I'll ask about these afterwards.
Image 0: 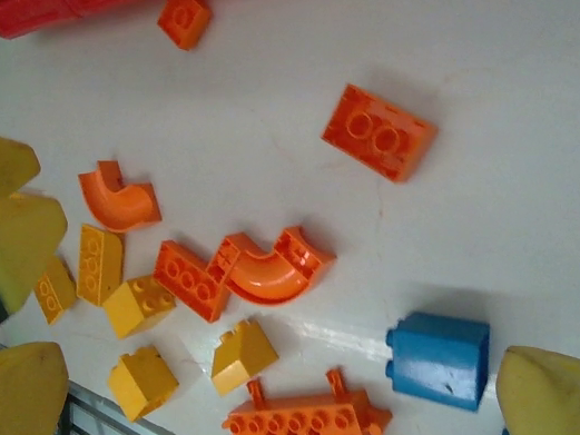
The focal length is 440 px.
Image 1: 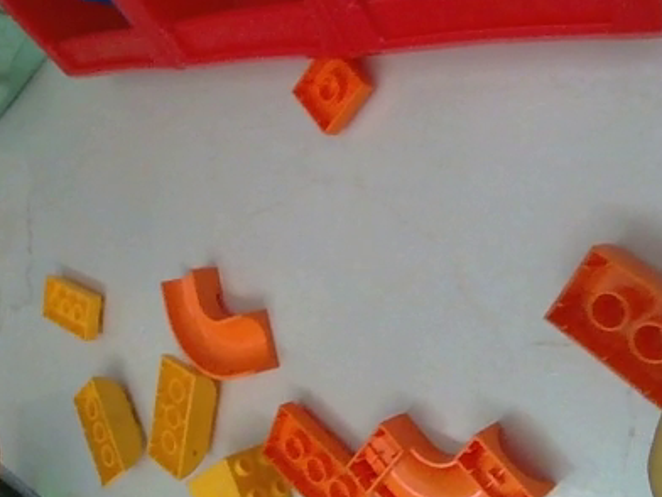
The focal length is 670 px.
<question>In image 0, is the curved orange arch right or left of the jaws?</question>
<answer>left</answer>
